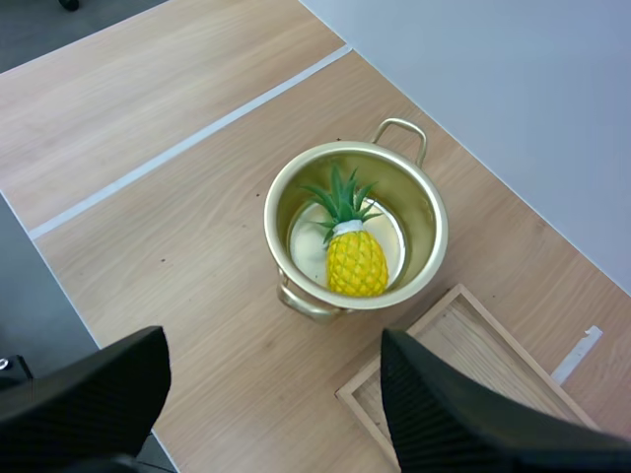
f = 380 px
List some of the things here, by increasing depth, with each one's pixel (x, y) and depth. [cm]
1. yellow toy pineapple: [356, 262]; 34.6 cm
2. wooden tray: [457, 329]; 37.7 cm
3. gold metal pot: [412, 233]; 39.8 cm

